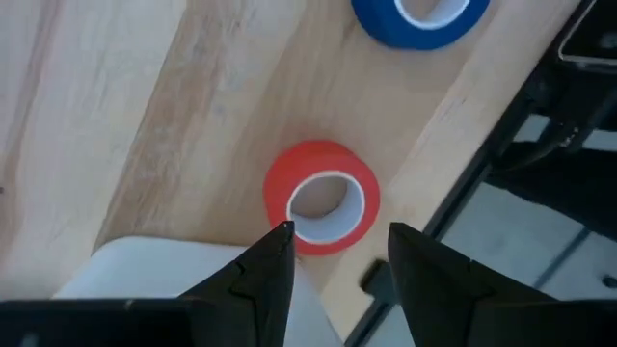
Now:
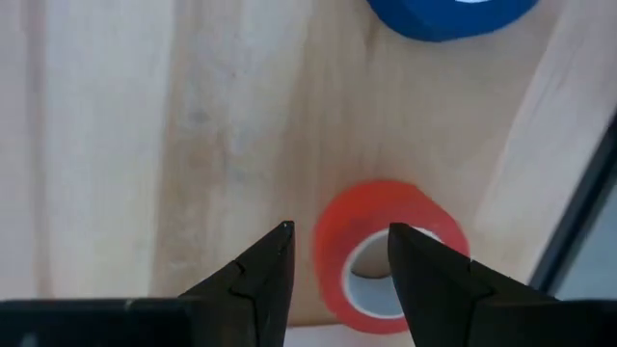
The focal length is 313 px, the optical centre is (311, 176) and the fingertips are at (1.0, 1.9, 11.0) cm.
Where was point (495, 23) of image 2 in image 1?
[430, 45]
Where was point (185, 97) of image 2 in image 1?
[195, 31]
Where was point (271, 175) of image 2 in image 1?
[247, 116]
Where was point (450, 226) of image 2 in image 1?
[374, 187]
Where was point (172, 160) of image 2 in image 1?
[168, 81]
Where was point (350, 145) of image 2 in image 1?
[313, 107]
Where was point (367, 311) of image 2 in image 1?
[306, 239]
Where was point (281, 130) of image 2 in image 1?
[265, 81]
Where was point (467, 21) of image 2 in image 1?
[413, 38]
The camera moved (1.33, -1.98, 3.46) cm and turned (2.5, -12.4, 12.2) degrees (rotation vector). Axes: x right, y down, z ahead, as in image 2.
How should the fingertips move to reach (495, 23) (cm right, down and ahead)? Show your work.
Same point in image 1: (430, 45)
Lens distortion: small, but there's too little parallax to triangulate reliably
Depth by eye: about 9.4 cm
Right of the camera = (x - centre x) * depth / focal length = (495 - 311) * 9.4 / 313 = 5.5 cm
Down from the camera = (y - centre y) * depth / focal length = (23 - 176) * 9.4 / 313 = -4.6 cm
Offset = (right, down, depth) - fingertips = (5.5, -4.6, 9.4) - (1.0, 1.9, 11.0) = (4.5, -6.5, -1.6) cm
Between the fingers? no
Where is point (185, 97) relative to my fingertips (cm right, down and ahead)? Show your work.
Same point in image 1: (195, 31)
Lens distortion: small
Corrected for the turn = (195, 31) rotated by (-2.5, 12.4, -12.2) degrees = (244, 74)
Disparity in x = 244 - 185 = 59 px
Pixels from centre = 244 - 311 = -67 px
Depth = (focal length * move right - pixels from centre * move ahead) / disparity = (313 * 1.33 - (-67) * 3.46) / 59 = (416.29 - (-231.82)) / 59 = 648.11 / 59 = 11.0 cm
Right of the camera = (x - centre x) * depth / focal length = (185 - 311) * 11.0 / 313 = -4.4 cm
Down from the camera = (y - centre y) * depth / focal length = (97 - 176) * 11.0 / 313 = -2.8 cm
Offset = (right, down, depth) - fingertips = (-4.4, -2.8, 11.0) - (1.0, 1.9, 11.0) = (-5.4, -4.7, 0.0) cm
Between the fingers? no
